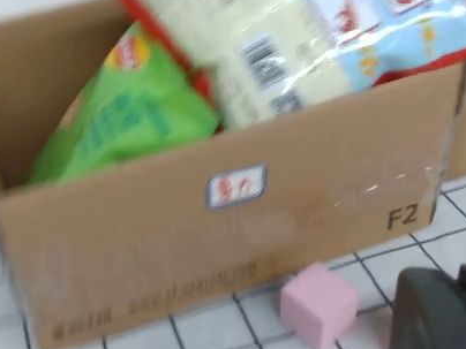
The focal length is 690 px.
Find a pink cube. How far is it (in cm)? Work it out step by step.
Position in the image: (318, 306)
Edges: (291, 277), (346, 332)
Size in the image = √((346 - 291)² + (332 - 277)²) = 78 px
Physical size ≈ 4.9 cm
Distance from the camera = focal length · physical size / size in the image = 690 · 4.9 / 78 = 43.3 cm
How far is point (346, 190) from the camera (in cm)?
46.0
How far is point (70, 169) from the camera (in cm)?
41.3
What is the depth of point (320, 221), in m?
0.473
